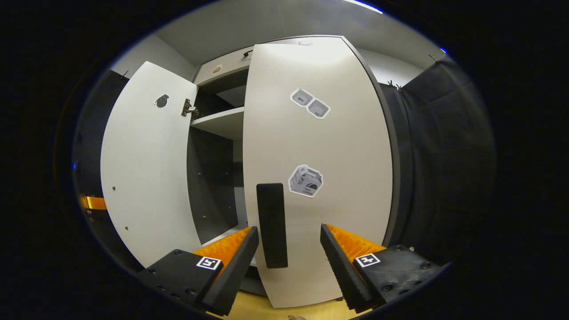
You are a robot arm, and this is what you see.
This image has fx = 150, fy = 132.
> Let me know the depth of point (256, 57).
204mm
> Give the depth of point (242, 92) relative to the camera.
478mm
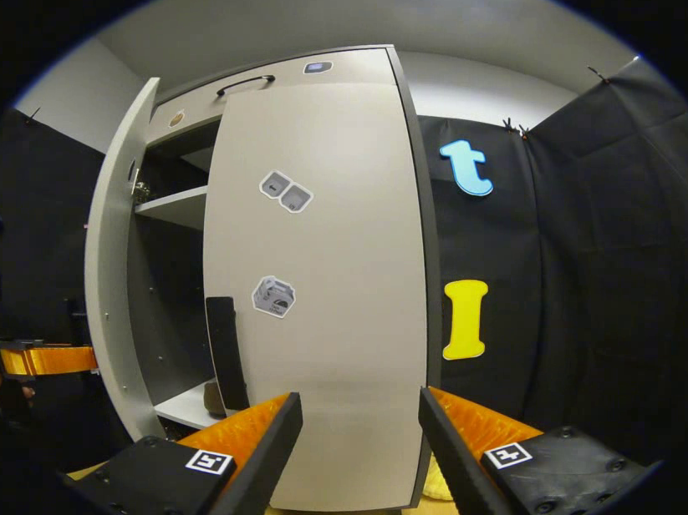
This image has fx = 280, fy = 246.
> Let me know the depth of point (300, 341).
256mm
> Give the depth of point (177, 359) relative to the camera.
471mm
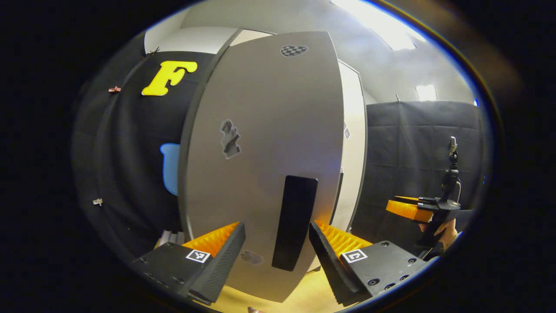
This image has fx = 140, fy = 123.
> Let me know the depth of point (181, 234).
571mm
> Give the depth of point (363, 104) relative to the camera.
418mm
